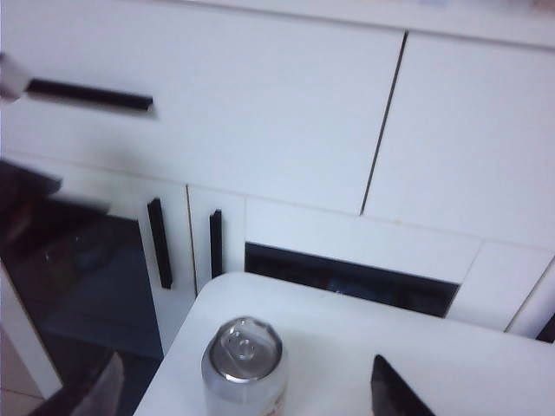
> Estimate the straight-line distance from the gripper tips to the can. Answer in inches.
around 7.6 inches
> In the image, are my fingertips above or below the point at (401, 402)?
above
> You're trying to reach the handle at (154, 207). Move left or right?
left
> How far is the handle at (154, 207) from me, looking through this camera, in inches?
around 18.4 inches
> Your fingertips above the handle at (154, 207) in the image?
no
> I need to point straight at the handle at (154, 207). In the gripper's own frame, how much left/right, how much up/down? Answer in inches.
5.9 inches to the left and 6.4 inches down
